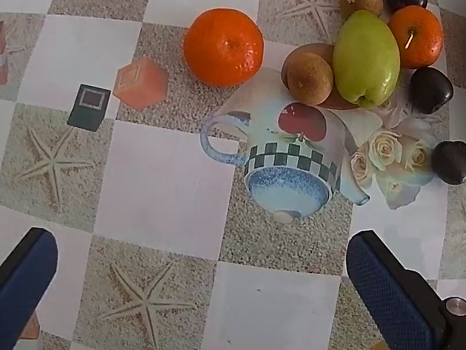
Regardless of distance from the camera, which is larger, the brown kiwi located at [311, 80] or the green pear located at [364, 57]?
The green pear.

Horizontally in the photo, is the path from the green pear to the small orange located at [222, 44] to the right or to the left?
Left.

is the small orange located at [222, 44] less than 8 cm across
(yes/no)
Yes.

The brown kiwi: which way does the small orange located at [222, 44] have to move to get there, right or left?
Right.

